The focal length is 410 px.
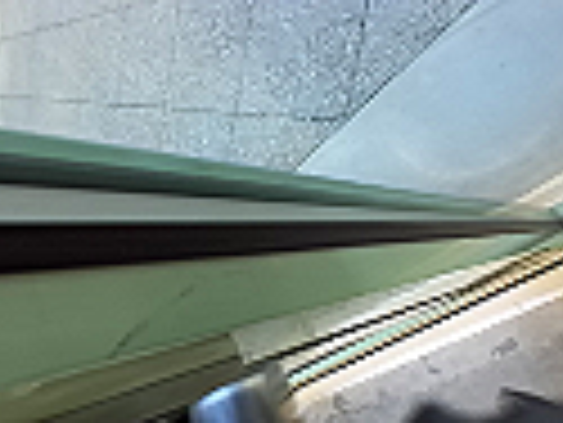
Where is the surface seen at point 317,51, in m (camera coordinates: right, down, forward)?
(0.102, -0.447, 1.130)

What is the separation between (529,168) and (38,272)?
0.968 m

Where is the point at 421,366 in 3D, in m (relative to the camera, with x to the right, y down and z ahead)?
(0.377, 0.421, 1.073)

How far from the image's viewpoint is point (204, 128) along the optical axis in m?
1.429

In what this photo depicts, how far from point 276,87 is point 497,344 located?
915 millimetres

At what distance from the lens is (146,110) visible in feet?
5.273

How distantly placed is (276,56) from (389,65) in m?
0.356

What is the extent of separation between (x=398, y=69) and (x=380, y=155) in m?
0.221

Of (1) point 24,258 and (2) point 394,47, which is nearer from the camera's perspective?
(1) point 24,258

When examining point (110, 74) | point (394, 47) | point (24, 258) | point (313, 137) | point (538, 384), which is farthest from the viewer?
point (110, 74)

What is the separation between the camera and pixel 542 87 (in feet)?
2.749

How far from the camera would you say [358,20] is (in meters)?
1.043

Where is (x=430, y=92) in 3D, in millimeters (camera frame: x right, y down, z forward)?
(365, -294, 972)

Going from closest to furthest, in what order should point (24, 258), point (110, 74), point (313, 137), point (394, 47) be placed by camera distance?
point (24, 258)
point (394, 47)
point (313, 137)
point (110, 74)

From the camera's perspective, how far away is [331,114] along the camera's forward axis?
1.141 metres

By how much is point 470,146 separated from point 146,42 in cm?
124.0

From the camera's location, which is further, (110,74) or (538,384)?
(110,74)

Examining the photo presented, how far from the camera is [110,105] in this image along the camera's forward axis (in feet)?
5.819

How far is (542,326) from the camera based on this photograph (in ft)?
2.830

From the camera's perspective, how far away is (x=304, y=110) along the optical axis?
118.7 centimetres

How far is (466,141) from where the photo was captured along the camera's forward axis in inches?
36.60

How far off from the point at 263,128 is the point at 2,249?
116.1cm

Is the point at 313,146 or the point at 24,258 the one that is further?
the point at 313,146
